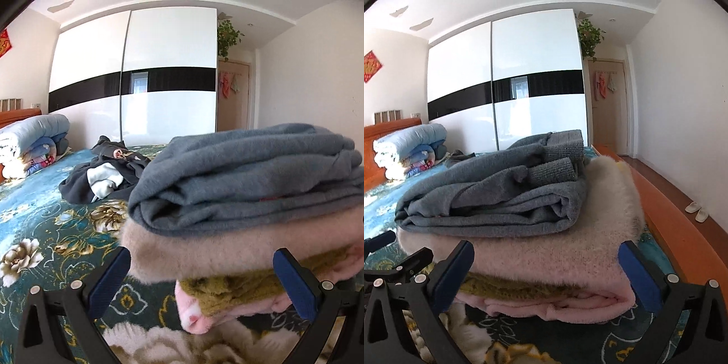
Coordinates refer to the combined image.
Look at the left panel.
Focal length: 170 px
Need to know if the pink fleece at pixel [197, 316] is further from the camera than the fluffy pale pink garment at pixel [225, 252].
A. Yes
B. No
A
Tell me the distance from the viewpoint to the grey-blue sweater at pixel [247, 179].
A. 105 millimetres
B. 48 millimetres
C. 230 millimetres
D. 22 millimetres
A
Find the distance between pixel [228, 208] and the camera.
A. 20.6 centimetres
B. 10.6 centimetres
B
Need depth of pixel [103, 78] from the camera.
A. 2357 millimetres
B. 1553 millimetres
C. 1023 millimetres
B
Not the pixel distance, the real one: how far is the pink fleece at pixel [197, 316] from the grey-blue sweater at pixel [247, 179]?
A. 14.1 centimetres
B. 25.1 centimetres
A
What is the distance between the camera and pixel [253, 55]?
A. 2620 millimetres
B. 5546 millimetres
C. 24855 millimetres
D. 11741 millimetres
A
